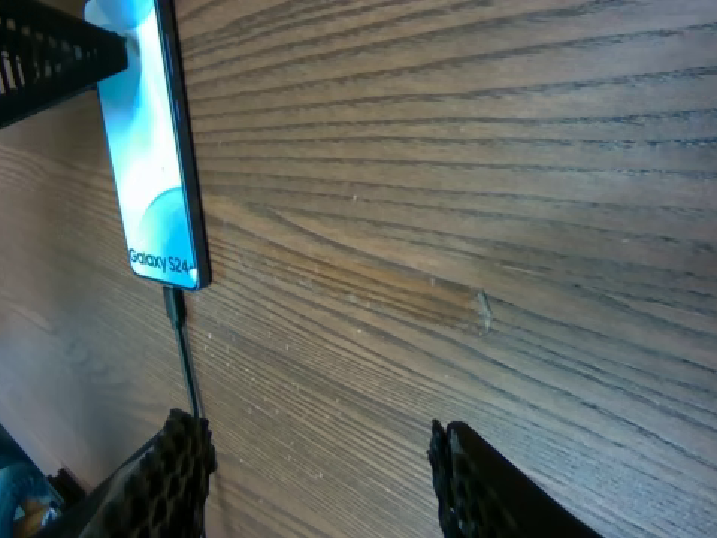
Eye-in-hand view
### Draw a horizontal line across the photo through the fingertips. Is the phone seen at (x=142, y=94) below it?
No.

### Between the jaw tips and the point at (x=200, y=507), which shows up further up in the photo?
The jaw tips.

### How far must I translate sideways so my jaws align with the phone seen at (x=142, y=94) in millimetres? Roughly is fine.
97 mm left.

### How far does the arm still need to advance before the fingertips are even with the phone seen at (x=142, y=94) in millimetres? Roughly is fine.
186 mm.

